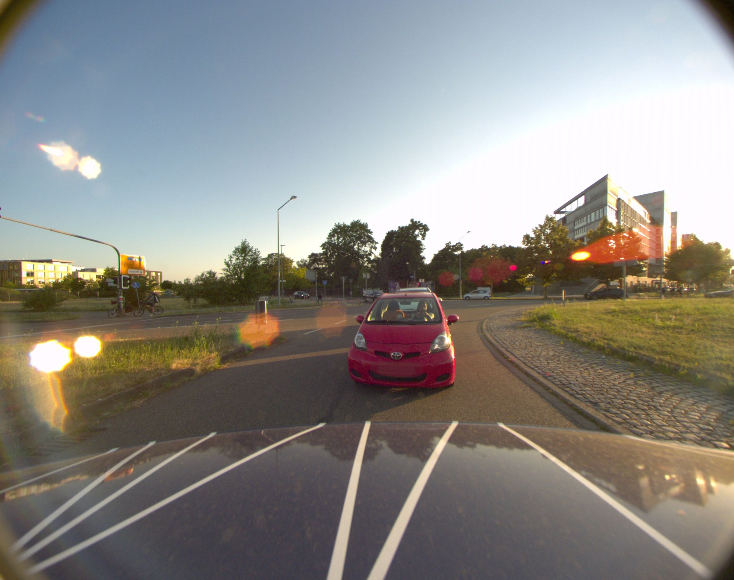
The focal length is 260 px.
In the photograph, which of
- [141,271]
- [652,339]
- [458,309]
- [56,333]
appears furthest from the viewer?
[141,271]

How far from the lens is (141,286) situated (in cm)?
2513

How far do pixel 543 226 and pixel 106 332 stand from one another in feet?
166

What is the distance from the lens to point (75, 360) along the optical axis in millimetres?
5894

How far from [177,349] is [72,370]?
1.87 m

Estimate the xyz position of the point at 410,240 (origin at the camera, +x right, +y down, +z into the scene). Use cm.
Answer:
(819, -1021, 5005)

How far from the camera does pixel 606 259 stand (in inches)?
1553

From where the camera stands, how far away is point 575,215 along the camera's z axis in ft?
258

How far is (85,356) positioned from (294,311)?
633 inches

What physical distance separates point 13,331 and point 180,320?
713cm

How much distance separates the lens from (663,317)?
981 cm

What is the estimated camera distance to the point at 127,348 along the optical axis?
702cm

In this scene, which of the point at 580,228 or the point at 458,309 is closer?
the point at 458,309

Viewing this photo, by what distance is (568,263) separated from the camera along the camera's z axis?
37920mm

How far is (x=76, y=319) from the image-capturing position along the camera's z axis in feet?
62.4

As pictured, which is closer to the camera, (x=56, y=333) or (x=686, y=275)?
(x=56, y=333)

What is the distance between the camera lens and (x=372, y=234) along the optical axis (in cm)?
6784

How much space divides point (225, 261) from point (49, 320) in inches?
559

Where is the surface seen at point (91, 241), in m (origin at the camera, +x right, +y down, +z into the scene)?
(-18.33, -3.43, 17.09)

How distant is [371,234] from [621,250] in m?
47.1

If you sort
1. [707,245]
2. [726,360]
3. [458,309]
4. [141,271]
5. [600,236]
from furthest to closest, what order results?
1. [707,245]
2. [600,236]
3. [141,271]
4. [458,309]
5. [726,360]

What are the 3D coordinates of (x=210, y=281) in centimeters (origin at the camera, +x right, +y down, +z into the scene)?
(-1676, -116, 2739)

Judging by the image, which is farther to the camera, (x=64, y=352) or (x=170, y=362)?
(x=64, y=352)
